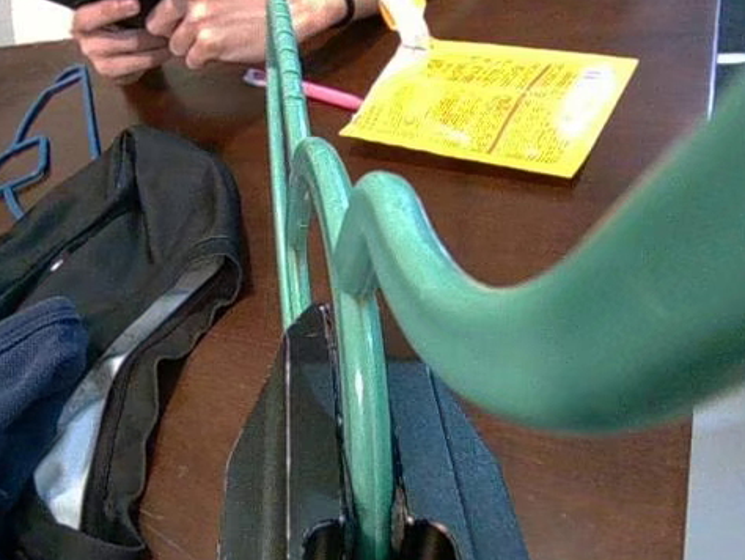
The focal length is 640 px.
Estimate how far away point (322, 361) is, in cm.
8.3
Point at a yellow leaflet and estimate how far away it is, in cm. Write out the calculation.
Location: (492, 103)
Opposite edges: (380, 78), (606, 119)
Size in the image = √((606 - 380)² + (119 - 78)²) = 230 px
Real size ≈ 13.7 cm
Distance = focal length · real size / size in the image = 640 · 13.7 / 230 = 38.1 cm
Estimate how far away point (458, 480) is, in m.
0.068
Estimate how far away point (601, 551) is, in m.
0.192
